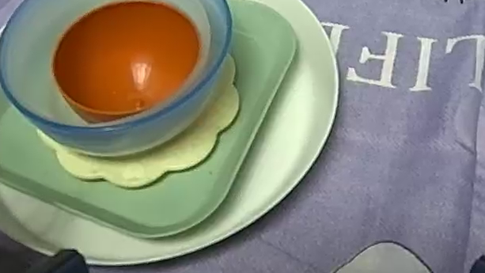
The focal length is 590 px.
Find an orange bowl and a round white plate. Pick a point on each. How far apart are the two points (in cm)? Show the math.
Orange bowl: pixel (129, 62), depth ≈ 26.2 cm
Round white plate: pixel (312, 86), depth ≈ 27.0 cm
Offset in the image plane ≈ 8.5 cm
Depth offset = 27.0 − 26.2 = 0.8 cm
Distance = √(offset in the image plane² + depth offset²) = √(8.5² + 0.8²) = 8.5 cm
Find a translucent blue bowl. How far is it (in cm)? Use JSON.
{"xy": [30, 70], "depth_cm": 23.6}
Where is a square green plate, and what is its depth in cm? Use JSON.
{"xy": [259, 66], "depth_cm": 28.1}
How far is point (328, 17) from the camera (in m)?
0.319
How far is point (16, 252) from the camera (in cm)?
23.5
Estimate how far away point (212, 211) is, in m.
0.235
